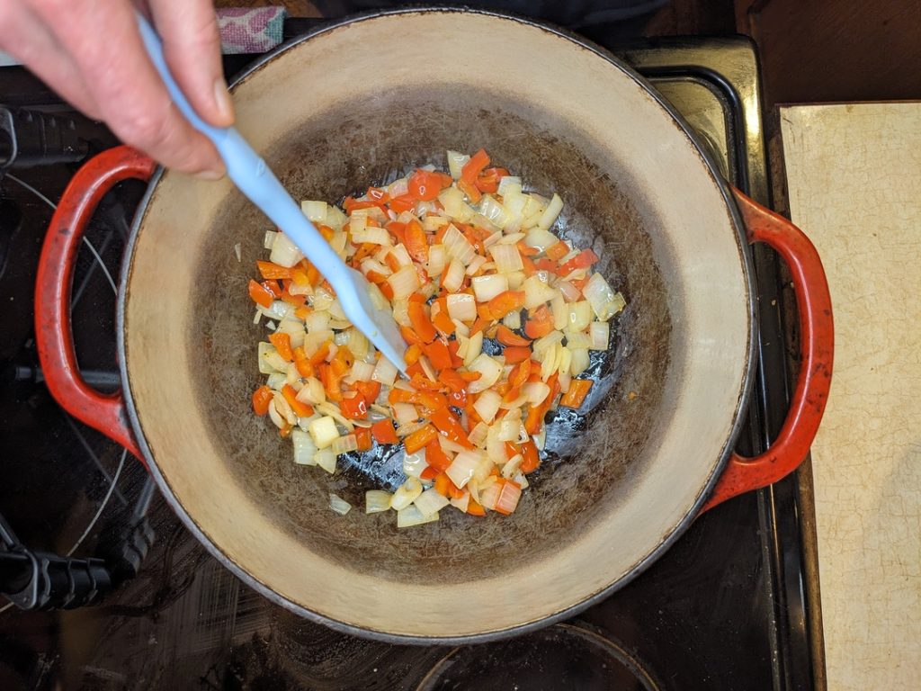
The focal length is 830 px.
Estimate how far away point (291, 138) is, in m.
0.390
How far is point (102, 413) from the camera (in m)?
0.345
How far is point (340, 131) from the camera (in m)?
0.403
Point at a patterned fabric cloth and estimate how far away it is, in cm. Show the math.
Position in the image: (250, 29)
Edge pixels: (221, 32), (281, 25)
Apparent size = sqrt((281 - 221)^2 + (32 - 25)^2) = 60 px
Physical size: about 3.0 cm
Depth = focal length * physical size / apparent size = 830 * 3.0 / 60 = 41.5 cm
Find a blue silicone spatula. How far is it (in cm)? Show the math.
Position in the image: (286, 217)
Edge pixels: (138, 17), (406, 372)
Apparent size = sqrt((406 - 138)^2 + (372 - 17)^2) = 445 px
Physical size: about 18.2 cm
Depth = focal length * physical size / apparent size = 830 * 18.2 / 445 = 33.9 cm
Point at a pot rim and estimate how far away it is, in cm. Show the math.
Position in the image: (650, 553)
Edge pixels: (213, 553), (710, 157)
Apparent size = sqrt((710 - 213)^2 + (553 - 157)^2) = 635 px
Physical size: about 26.1 cm
Depth = focal length * physical size / apparent size = 830 * 26.1 / 635 = 34.1 cm
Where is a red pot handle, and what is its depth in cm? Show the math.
Position in the image: (809, 367)
Edge pixels: (775, 480), (800, 231)
Apparent size = sqrt((800 - 775)^2 + (480 - 231)^2) = 250 px
Physical size: about 10.4 cm
Depth = focal length * physical size / apparent size = 830 * 10.4 / 250 = 34.5 cm
